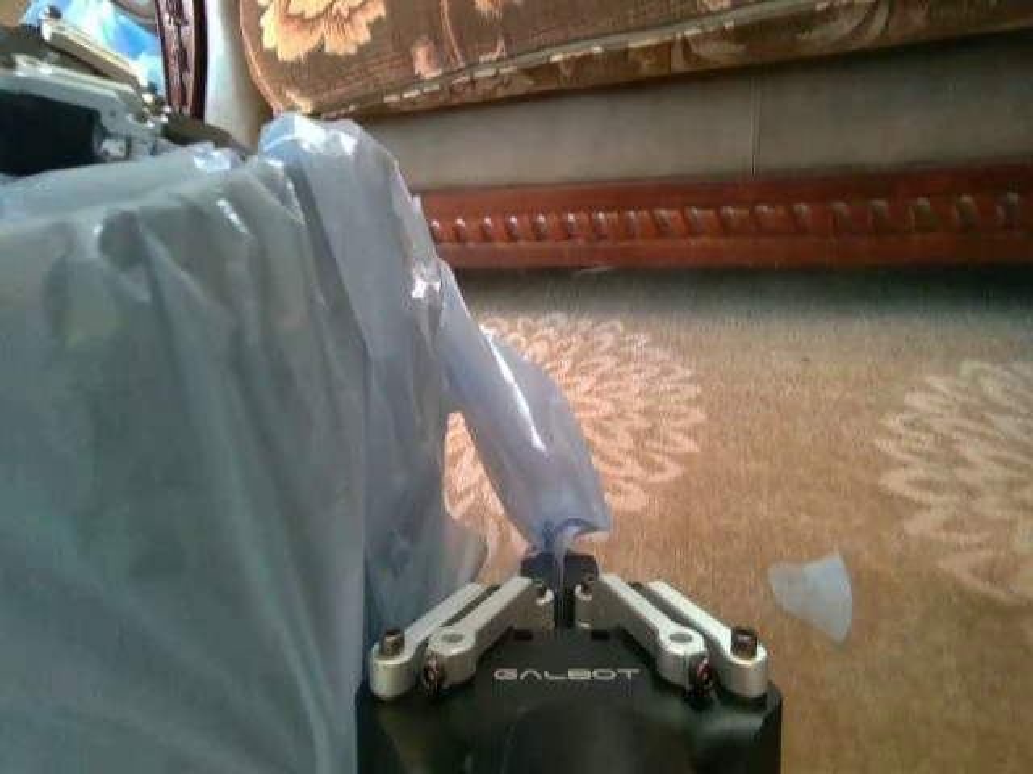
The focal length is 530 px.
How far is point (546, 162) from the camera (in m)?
0.68
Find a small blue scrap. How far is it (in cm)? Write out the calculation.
Pixel: (812, 589)
Endpoints: (781, 606), (852, 595)
Span in the image = √((852 - 781)² + (606 - 595)²) = 72 px
Real span ≈ 5.0 cm
Distance from the camera = focal length · real span / span in the image = 530 · 5.0 / 72 = 36.8 cm
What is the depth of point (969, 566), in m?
0.37
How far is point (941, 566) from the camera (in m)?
0.37
